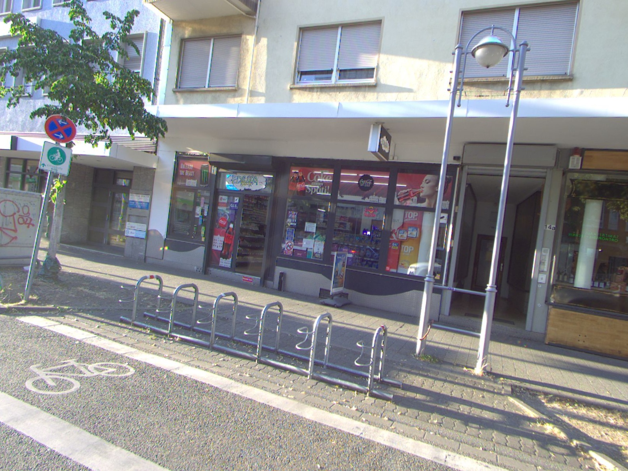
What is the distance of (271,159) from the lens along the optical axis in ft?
32.0

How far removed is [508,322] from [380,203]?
3.71m

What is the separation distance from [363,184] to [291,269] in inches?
106

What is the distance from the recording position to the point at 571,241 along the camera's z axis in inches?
426

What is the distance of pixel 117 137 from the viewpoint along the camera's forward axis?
495 inches

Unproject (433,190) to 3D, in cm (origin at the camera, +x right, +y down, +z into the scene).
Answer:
(259, -92, 828)

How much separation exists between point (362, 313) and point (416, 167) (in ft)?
10.7

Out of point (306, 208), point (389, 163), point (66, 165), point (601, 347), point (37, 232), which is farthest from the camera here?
point (306, 208)

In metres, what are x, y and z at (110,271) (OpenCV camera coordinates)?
(-5.04, 0.85, 9.86)

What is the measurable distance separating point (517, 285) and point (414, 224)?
446 centimetres

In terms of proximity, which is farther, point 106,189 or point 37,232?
point 106,189

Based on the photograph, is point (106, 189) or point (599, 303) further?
point (106, 189)

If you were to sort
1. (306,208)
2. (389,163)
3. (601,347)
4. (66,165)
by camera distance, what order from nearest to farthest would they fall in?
(66,165) → (601,347) → (389,163) → (306,208)

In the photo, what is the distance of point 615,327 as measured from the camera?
6692 millimetres

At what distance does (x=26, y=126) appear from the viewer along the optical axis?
14.6 m

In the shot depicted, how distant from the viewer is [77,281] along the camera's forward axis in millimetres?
7848

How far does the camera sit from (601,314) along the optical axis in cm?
681

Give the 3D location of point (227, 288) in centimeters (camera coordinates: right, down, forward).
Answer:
(-204, 121, 923)

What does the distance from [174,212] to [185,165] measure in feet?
4.59

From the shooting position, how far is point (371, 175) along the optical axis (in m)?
8.91

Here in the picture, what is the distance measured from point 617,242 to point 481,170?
11172 mm

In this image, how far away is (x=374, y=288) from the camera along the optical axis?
8730 mm
